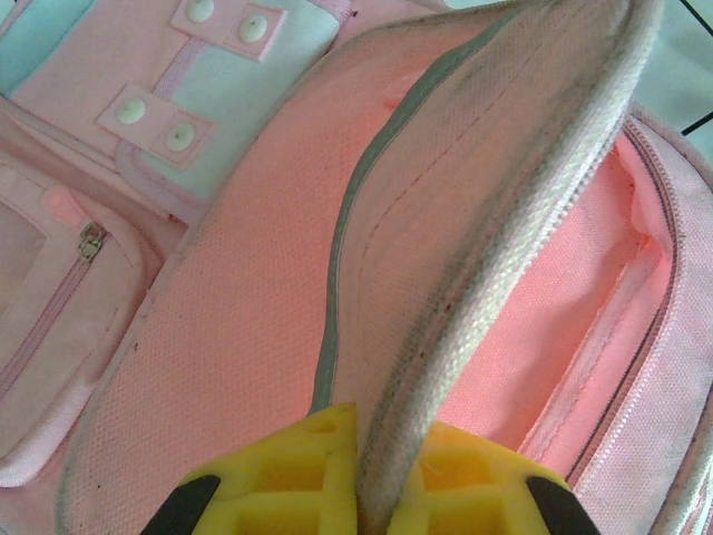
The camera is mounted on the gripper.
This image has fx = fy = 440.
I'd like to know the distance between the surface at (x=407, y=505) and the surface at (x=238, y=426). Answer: About 10.5 centimetres
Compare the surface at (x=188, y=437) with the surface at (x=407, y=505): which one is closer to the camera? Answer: The surface at (x=407, y=505)
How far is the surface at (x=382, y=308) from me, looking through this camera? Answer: About 8.3 centimetres
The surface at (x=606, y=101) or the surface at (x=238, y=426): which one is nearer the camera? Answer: The surface at (x=606, y=101)
